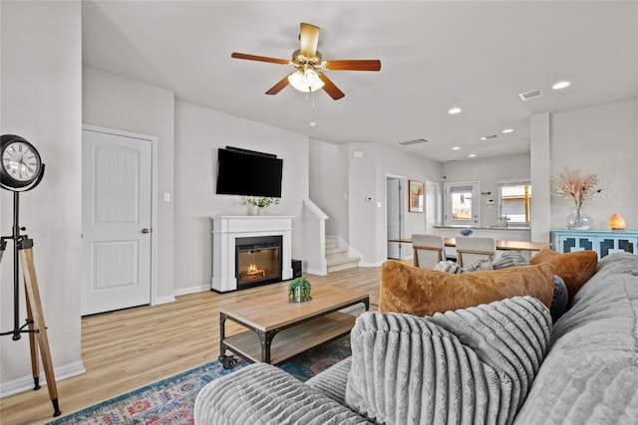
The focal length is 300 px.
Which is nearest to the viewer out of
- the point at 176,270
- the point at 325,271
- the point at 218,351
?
the point at 218,351

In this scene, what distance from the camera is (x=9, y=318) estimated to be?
1.86 m

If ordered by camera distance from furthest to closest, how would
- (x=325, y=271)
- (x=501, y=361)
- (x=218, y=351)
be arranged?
1. (x=325, y=271)
2. (x=218, y=351)
3. (x=501, y=361)

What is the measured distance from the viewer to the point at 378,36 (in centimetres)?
261

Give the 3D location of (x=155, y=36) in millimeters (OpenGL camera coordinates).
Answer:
(-1422, 1530, -2641)

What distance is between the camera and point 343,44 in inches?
107

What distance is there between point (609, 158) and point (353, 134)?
12.4 feet

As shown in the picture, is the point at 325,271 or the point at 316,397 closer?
the point at 316,397

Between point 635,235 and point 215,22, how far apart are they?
524cm

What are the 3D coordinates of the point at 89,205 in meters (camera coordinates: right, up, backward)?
(-2.42, 0.07, -3.20)

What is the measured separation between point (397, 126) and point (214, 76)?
124 inches

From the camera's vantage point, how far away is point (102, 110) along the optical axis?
3.28 metres

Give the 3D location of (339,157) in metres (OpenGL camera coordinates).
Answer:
(0.45, 1.20, -6.64)

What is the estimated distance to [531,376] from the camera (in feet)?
1.98

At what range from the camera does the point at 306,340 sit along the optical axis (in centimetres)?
214

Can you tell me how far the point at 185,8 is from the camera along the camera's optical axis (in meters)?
2.30

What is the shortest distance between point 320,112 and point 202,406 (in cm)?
427

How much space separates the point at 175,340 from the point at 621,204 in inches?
224

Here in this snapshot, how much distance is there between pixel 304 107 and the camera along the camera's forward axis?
4359 mm

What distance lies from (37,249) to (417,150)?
692 cm

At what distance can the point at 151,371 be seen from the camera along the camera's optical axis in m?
2.10

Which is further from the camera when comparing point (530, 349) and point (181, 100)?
point (181, 100)

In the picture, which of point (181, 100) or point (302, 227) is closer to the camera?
point (181, 100)
